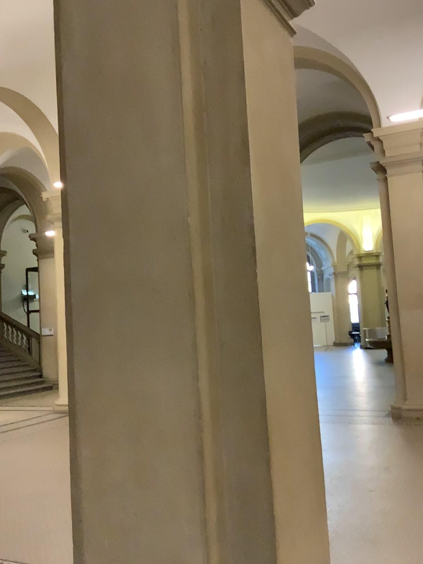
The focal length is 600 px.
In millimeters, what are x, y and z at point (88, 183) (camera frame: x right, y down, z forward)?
(-479, -386, 2315)

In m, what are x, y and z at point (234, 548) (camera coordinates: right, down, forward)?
(0.08, 0.94, 2.12)

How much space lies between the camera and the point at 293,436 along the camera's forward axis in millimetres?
2413

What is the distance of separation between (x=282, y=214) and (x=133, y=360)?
88cm

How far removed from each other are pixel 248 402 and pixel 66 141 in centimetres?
123

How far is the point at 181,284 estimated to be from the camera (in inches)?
83.7

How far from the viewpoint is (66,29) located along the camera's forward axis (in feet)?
7.77

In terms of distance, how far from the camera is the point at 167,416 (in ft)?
6.93

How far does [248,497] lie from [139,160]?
1.29 metres

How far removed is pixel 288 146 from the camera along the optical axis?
254 cm

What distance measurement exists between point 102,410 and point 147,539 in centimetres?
48

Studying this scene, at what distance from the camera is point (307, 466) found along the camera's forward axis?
2.50m

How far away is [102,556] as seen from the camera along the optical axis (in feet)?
7.24

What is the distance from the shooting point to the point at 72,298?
2.34 meters

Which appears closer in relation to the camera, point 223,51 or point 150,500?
point 150,500

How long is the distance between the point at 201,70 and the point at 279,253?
2.61 ft

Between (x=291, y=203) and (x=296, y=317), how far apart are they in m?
0.50

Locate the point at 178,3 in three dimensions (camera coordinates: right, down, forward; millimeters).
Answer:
(-121, -1024, 2169)

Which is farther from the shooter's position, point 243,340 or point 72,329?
point 72,329

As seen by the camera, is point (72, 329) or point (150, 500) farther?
point (72, 329)

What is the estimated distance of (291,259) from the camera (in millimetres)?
2566
